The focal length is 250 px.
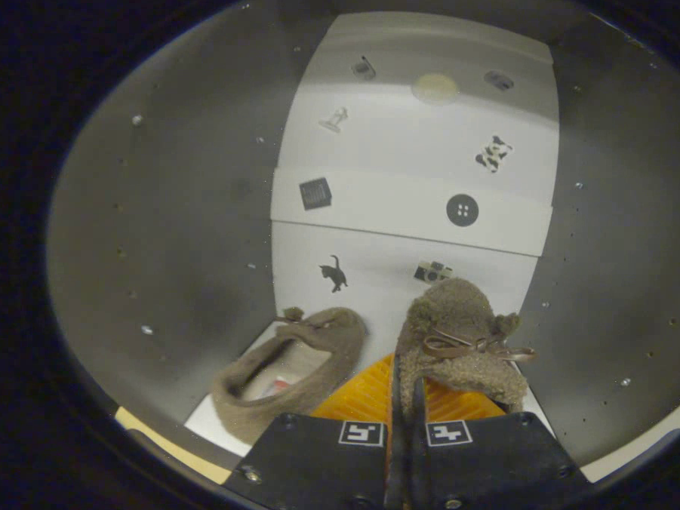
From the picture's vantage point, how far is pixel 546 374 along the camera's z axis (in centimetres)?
16.2

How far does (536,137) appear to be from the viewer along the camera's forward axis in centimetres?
19.1

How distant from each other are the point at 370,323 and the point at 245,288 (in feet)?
0.531

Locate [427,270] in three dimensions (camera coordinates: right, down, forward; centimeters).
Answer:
(9.8, 2.0, 26.7)

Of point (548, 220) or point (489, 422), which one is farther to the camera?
point (548, 220)

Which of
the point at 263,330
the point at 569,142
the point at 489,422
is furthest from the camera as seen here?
the point at 263,330

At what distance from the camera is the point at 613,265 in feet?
0.348

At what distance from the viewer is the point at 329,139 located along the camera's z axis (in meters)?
0.258

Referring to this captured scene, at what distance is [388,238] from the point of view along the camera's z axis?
0.270 m

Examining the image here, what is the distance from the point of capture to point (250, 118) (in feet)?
0.657

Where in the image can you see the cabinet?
(161,234)

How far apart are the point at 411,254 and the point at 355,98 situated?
0.225m

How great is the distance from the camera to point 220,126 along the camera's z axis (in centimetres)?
16.8

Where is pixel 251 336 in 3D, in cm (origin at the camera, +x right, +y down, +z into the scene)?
(-11.5, 11.0, 28.0)

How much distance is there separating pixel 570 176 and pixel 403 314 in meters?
0.281

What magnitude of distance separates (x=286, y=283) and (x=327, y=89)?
11.36 inches

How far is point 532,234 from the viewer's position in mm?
222

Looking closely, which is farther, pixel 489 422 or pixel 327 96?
pixel 327 96
